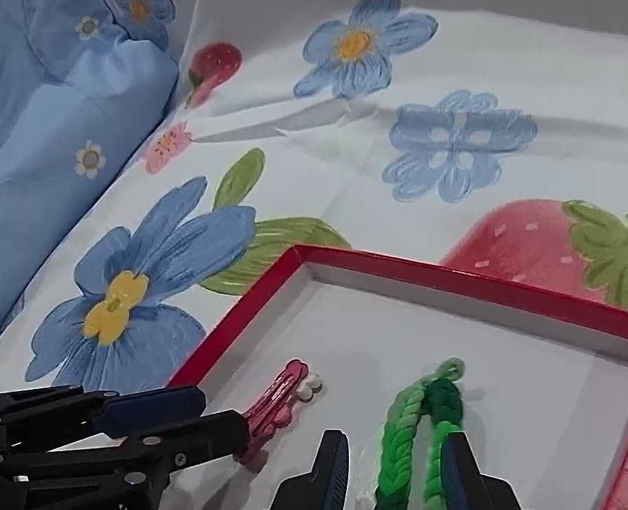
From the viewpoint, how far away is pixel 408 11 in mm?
339

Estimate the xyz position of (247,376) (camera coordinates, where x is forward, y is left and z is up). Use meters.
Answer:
(0.228, 0.038, -0.066)

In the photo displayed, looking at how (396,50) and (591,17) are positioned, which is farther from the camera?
(396,50)

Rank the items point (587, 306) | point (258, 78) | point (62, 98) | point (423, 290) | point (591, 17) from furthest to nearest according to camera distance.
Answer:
point (62, 98) → point (258, 78) → point (591, 17) → point (423, 290) → point (587, 306)

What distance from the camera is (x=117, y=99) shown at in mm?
532

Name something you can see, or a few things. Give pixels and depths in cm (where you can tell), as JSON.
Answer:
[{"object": "pink clip", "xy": [276, 405], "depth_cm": 19.6}, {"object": "green bracelet", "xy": [416, 467]}]

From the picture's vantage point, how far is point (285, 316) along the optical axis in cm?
24.9

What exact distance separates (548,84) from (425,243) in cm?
15.7

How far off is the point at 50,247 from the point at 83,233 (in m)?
0.07

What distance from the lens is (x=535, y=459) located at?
0.412 ft

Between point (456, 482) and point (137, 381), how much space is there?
23.5cm

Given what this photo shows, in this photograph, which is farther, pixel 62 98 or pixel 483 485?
pixel 62 98

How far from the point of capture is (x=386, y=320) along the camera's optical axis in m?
0.21

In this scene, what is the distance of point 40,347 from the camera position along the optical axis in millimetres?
372

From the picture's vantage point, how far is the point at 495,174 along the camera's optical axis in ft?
0.80

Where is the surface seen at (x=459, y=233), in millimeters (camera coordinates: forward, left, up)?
(232, -82, 14)

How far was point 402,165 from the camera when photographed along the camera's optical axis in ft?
0.99

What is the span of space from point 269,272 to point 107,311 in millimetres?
188
